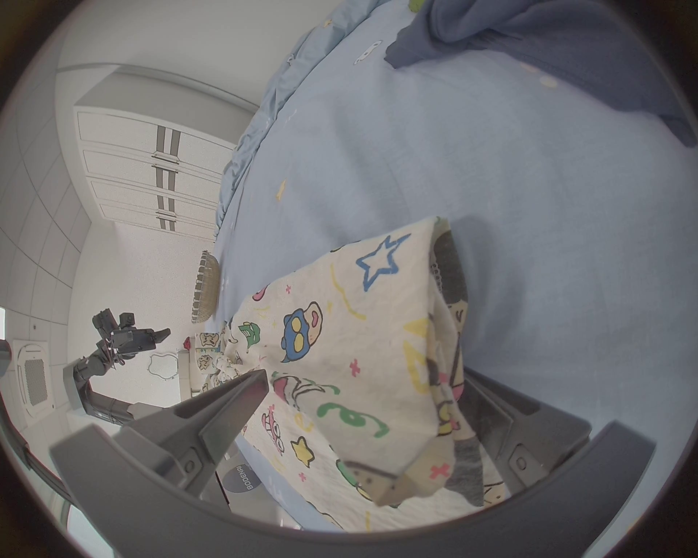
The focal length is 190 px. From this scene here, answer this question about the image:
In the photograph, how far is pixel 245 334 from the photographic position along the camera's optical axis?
8.46 inches

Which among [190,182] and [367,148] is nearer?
[367,148]

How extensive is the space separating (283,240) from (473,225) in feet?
0.58

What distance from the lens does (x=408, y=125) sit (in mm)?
92

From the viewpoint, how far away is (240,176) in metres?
0.70

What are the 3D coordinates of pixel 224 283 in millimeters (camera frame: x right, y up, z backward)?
(-345, -11, -466)

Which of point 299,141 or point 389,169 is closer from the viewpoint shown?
point 389,169

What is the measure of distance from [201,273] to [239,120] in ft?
4.49

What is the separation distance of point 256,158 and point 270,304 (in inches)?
22.87

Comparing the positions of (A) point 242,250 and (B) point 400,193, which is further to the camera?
(A) point 242,250

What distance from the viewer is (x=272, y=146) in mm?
371

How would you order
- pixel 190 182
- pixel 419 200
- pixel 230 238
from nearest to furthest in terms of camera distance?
pixel 419 200 < pixel 230 238 < pixel 190 182

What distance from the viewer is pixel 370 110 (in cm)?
12.1

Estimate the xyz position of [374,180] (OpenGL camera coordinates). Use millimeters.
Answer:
(16, 61, -107)

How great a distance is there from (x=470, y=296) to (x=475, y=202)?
0.122ft

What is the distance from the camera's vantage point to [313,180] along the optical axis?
16.8cm

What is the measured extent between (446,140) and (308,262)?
12.3 cm

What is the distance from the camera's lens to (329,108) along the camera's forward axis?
0.18 m

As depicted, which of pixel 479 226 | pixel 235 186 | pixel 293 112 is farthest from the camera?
pixel 235 186

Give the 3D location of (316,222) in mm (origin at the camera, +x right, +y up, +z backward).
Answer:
(-27, 46, -149)

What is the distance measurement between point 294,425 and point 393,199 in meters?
0.15

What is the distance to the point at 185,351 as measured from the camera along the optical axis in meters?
2.23

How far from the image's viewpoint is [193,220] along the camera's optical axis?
1.63 metres
